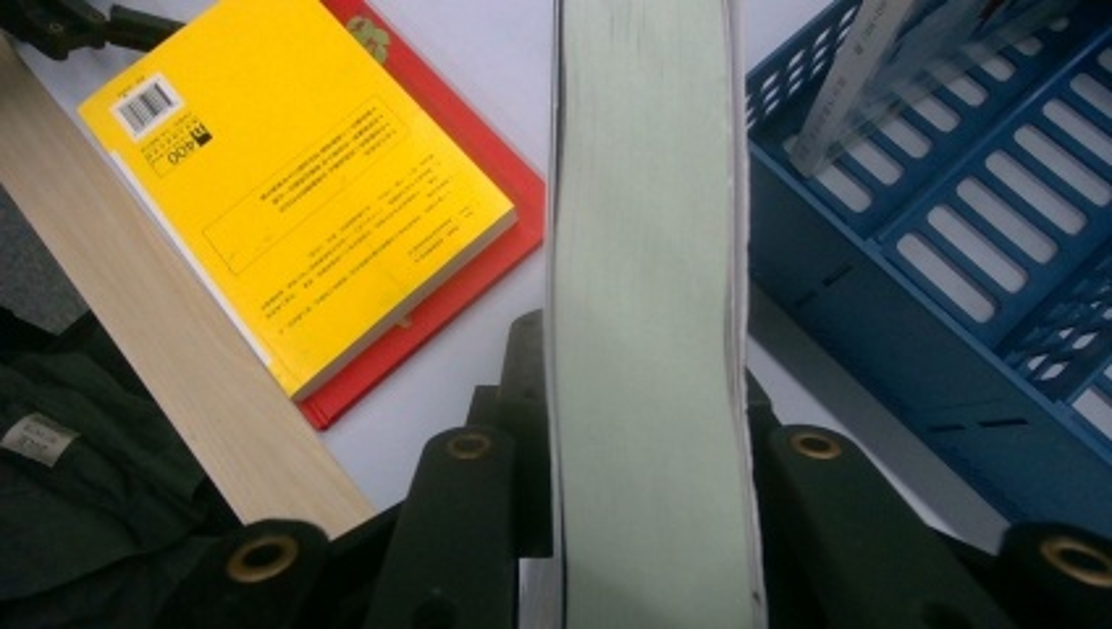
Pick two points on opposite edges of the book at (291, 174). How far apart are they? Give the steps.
Real size ≈ 14.5 cm
Opposite edges: (186, 257), (403, 87)
Size in pixels = √((403 − 186)² + (257 − 87)²) = 276 px
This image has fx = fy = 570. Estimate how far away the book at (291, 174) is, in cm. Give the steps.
Distance = focal length × real size / size in pixels = 570 × 14.5 / 276 = 29.9 cm
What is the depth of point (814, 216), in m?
0.220
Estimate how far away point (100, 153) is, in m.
0.359
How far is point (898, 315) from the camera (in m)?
0.222
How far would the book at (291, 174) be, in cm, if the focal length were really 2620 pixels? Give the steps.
Distance = focal length × real size / size in pixels = 2620 × 14.5 / 276 = 137.6 cm
